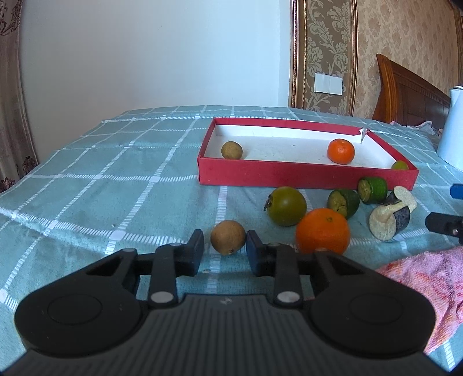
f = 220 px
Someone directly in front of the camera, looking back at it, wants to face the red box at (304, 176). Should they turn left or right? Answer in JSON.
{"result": "left"}
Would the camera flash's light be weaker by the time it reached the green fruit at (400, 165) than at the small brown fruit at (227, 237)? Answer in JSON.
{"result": "yes"}
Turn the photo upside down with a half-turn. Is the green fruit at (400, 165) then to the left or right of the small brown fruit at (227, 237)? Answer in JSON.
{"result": "left"}
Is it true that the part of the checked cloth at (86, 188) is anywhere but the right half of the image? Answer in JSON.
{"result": "yes"}
